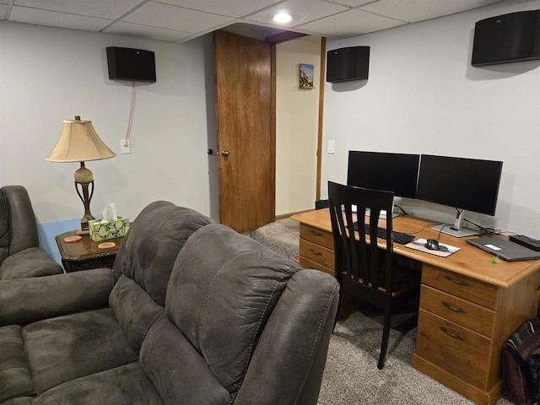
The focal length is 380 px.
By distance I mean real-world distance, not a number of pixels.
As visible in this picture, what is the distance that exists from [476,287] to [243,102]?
288 cm

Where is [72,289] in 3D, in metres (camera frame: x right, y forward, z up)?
(-1.02, 1.94, -0.45)

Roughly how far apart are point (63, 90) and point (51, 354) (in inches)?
92.1

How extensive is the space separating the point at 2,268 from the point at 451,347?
8.69 feet

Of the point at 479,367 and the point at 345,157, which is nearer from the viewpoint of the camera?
the point at 479,367

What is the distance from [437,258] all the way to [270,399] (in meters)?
1.29

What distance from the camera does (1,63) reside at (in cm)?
284

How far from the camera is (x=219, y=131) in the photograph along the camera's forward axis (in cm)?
381

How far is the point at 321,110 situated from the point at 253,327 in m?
2.75

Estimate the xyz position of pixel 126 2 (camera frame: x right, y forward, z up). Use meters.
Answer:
(-0.88, 2.30, 1.22)

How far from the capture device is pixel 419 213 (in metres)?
2.87

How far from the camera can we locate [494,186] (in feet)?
7.00

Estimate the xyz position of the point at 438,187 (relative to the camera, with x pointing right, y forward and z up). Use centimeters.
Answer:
(110, 246, 10)

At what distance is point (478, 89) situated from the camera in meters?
2.43

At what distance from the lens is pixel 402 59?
286 cm

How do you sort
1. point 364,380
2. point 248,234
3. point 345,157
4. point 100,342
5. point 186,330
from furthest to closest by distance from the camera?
point 248,234, point 345,157, point 364,380, point 100,342, point 186,330

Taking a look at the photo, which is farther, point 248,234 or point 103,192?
point 248,234

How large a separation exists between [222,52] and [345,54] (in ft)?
4.15

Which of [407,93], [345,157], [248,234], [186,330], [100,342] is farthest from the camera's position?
[248,234]

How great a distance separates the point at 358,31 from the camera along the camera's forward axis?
3.03 m

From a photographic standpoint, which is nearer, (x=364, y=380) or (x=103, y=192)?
(x=364, y=380)

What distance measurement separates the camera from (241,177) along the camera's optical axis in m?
4.08

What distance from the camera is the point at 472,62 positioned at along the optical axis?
7.77 feet
